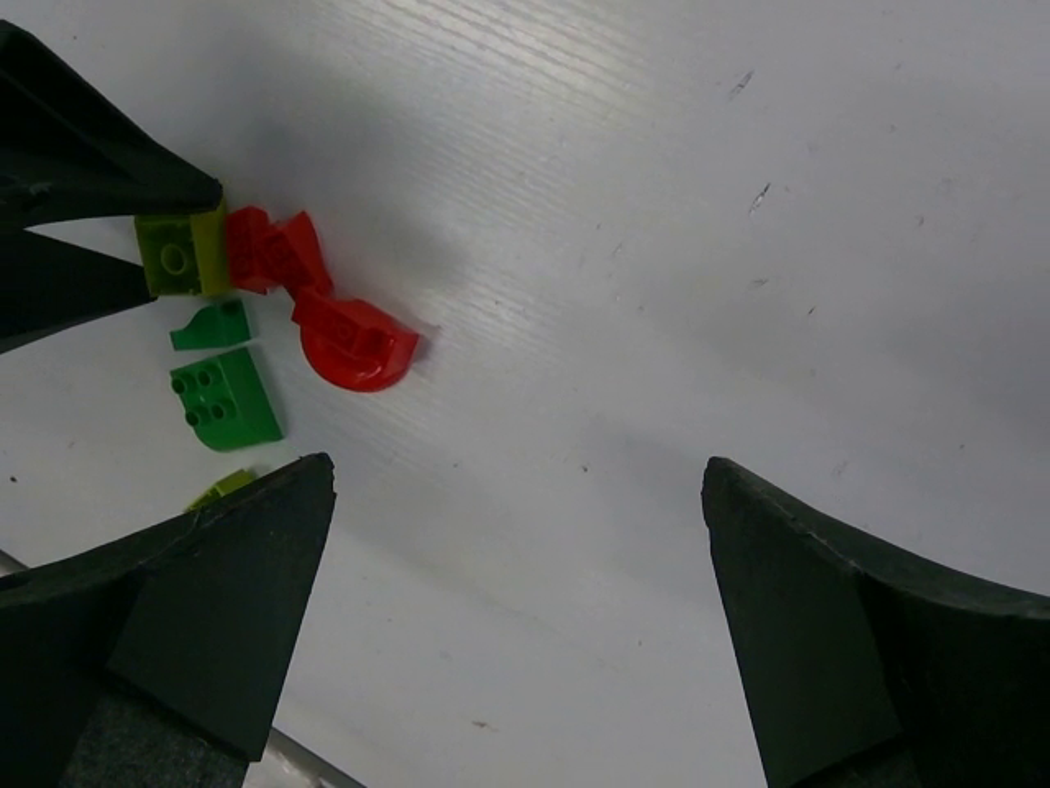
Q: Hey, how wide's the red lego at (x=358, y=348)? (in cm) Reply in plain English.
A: Somewhere near 4.7 cm.
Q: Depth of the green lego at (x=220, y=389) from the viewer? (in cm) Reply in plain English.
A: Its depth is about 29.0 cm.
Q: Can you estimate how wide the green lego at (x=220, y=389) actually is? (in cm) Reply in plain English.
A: I'd put it at 3.8 cm.
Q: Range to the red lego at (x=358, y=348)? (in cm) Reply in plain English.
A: About 26.1 cm.
